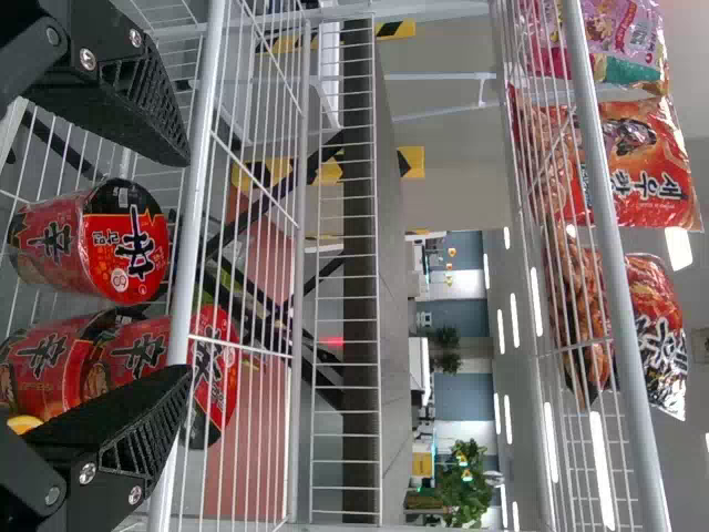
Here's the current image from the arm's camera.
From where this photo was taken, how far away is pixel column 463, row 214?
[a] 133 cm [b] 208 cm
b
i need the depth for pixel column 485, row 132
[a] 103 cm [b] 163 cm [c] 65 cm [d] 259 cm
b
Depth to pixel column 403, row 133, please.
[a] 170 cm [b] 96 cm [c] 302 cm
a
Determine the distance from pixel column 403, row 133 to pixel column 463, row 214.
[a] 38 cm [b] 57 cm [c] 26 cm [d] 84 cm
b
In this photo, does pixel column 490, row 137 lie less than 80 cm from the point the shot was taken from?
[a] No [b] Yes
a
